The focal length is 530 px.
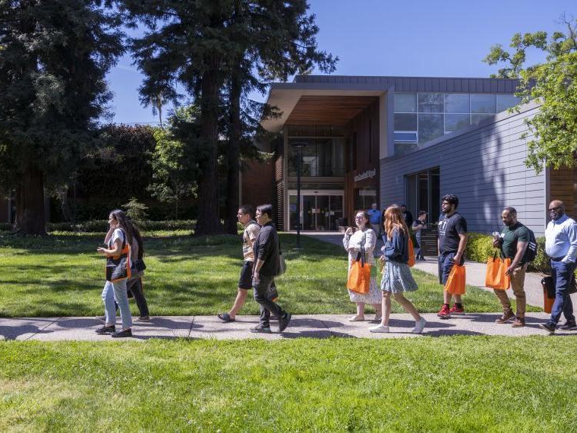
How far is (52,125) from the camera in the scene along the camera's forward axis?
20757 millimetres

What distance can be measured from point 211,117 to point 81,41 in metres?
6.38

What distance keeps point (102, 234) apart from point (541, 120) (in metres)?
22.0

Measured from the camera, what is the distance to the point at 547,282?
6.88m

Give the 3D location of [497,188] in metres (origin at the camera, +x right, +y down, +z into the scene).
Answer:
(6.16, -0.82, 16.16)

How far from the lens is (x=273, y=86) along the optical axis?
23929 mm

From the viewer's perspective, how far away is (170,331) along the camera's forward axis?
6530 mm

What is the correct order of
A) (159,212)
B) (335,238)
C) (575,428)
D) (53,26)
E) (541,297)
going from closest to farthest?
1. (575,428)
2. (541,297)
3. (53,26)
4. (335,238)
5. (159,212)

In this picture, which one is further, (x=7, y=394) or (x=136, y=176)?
(x=136, y=176)

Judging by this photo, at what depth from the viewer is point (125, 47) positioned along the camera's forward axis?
79.0 feet

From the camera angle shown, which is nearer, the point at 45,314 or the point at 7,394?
the point at 7,394

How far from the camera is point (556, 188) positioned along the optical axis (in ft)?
45.9

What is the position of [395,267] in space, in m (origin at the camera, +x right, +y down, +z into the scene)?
(1.31, 0.63, 6.62)

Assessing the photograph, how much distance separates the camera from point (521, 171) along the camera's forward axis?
14.9 m

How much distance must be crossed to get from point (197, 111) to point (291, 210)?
492 inches

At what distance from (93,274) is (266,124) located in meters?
23.4

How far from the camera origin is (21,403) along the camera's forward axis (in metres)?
3.82

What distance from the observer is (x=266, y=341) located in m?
5.96

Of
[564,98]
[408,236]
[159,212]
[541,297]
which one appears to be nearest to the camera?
[408,236]

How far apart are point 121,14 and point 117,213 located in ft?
61.4

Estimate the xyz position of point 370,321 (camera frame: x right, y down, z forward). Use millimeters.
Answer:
(1132, 1458, 7425)

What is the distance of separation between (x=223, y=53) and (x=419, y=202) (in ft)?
33.2

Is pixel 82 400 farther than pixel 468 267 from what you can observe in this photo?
No
